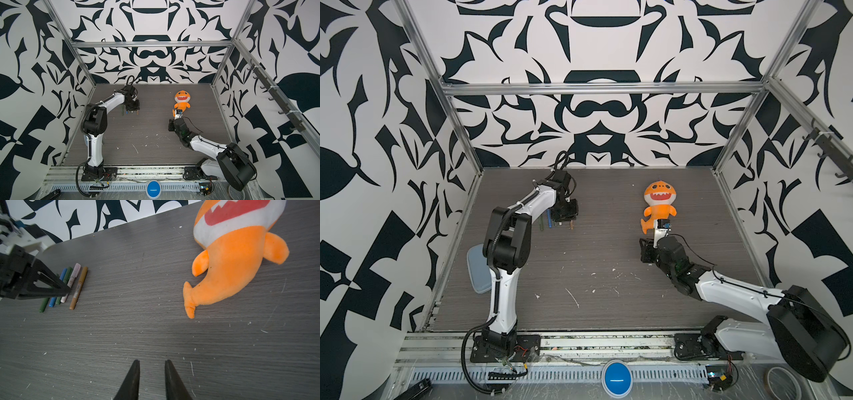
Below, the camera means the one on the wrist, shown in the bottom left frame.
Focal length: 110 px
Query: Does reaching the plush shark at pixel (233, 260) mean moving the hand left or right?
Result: right
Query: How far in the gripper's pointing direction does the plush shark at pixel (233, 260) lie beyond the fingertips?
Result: 100 millimeters
